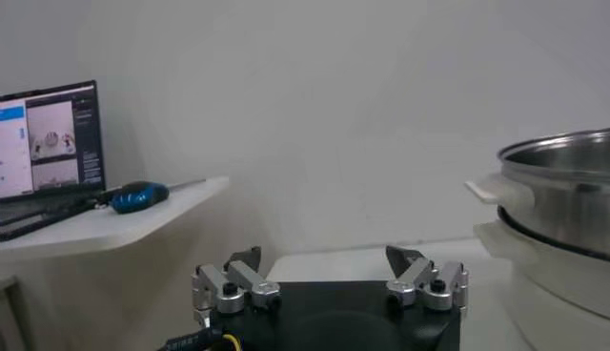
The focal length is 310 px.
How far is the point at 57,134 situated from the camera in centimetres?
72.4

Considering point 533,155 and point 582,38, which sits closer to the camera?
point 533,155

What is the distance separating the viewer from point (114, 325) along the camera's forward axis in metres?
0.891

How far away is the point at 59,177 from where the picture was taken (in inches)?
28.16

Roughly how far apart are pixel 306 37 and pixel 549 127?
0.510 meters

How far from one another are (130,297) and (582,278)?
972 millimetres

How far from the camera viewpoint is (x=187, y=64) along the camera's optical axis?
0.709 metres

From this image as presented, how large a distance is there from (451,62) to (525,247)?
41.8 cm

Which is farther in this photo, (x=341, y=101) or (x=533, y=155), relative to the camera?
(x=341, y=101)

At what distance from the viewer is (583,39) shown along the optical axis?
0.559 m

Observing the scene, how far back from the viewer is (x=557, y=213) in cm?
28.4

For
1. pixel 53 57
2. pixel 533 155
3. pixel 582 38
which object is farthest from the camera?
pixel 53 57

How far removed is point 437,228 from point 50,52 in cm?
101.8

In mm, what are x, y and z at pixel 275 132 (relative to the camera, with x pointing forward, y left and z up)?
(699, 72, 103)

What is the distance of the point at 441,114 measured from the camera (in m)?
0.629

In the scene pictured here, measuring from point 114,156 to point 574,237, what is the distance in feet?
2.933

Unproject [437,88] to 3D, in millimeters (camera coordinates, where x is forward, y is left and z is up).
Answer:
(622, -257, 180)

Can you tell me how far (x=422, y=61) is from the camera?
24.31 inches

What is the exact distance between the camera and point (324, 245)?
72.6 centimetres

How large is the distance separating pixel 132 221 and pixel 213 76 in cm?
41.7

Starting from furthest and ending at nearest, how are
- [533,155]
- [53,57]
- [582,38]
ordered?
[53,57] → [582,38] → [533,155]

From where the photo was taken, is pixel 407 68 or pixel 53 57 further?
pixel 53 57

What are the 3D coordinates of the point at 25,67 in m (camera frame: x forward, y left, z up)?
(0.792, 0.722, 0.283)
